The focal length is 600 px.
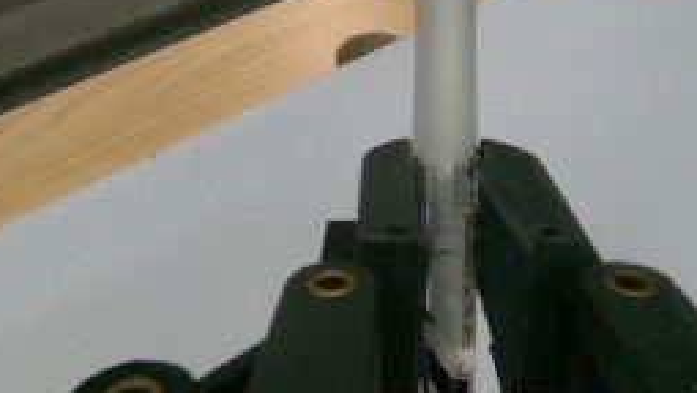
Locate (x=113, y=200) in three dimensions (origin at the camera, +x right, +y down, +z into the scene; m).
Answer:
(-0.107, 0.001, 0.278)

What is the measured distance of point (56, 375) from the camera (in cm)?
23.2

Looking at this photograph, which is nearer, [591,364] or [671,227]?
[591,364]

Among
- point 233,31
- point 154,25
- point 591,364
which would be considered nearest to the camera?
point 591,364

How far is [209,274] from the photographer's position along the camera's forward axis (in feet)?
0.838

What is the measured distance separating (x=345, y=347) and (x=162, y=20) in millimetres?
1390

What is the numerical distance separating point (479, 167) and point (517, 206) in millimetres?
13

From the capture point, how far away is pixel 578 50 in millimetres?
338

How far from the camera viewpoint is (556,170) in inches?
11.23

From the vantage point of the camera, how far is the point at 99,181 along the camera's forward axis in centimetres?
28.5

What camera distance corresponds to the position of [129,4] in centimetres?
135.9

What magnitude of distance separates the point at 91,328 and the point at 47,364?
19 millimetres

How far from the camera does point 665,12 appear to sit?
36.0 centimetres

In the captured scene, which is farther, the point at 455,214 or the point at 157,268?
the point at 157,268

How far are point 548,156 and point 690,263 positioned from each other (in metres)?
0.080

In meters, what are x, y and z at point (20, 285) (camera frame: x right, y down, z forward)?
(-0.134, 0.036, 0.254)

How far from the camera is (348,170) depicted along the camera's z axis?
11.28 inches

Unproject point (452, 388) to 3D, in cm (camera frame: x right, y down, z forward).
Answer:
(1.5, 2.7, 8.4)

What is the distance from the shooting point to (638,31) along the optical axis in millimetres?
349

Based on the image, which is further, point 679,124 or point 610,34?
point 610,34

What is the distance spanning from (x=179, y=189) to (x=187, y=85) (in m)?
0.096

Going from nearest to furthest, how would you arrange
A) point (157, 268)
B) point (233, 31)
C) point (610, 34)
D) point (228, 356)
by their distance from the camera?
point (228, 356), point (157, 268), point (610, 34), point (233, 31)
